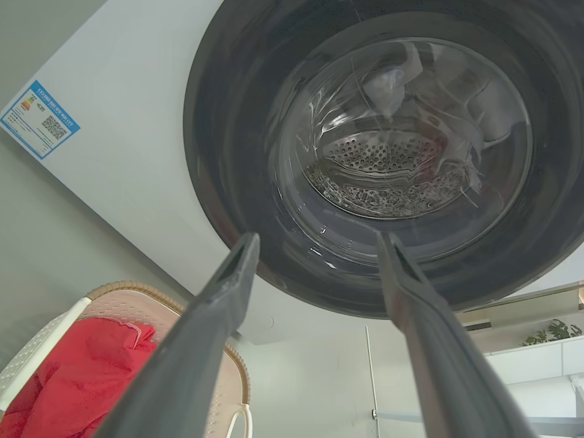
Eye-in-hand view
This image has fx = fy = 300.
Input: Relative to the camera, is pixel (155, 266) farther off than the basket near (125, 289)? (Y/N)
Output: Y.
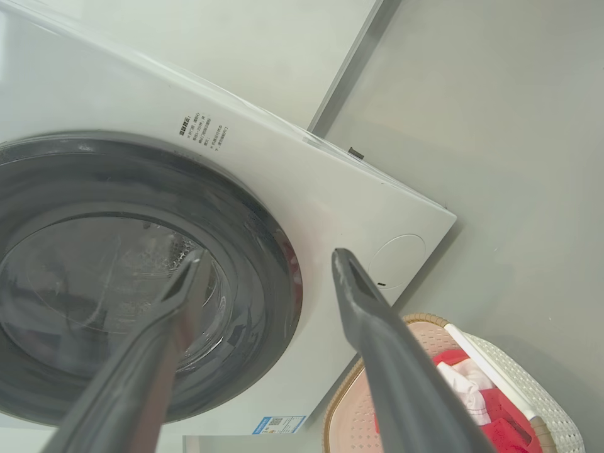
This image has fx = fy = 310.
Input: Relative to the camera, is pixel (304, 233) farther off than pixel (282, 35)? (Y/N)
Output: N.
